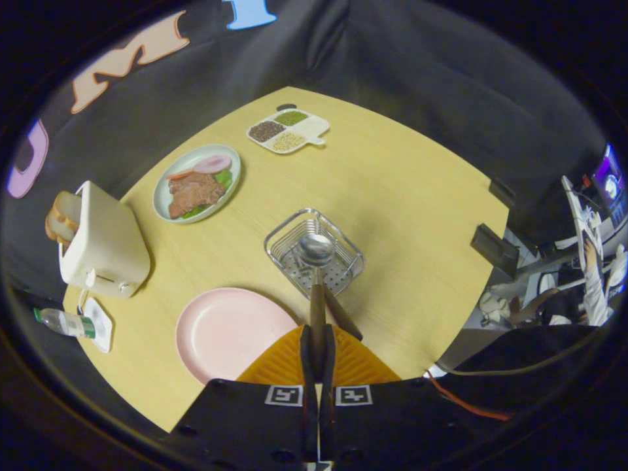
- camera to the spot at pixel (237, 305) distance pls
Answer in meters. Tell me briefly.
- 0.277 m.
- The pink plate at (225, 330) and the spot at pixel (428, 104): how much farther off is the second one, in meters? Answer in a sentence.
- That's about 0.230 m.
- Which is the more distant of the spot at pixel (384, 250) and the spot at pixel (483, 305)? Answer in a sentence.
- The spot at pixel (483, 305) is further away.
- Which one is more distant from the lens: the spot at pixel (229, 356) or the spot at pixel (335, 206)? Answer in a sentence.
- My answer is the spot at pixel (335, 206).
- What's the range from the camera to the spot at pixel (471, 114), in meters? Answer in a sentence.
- It's 0.390 m away.
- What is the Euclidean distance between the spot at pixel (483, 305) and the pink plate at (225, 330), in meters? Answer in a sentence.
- I get 1.137 m.
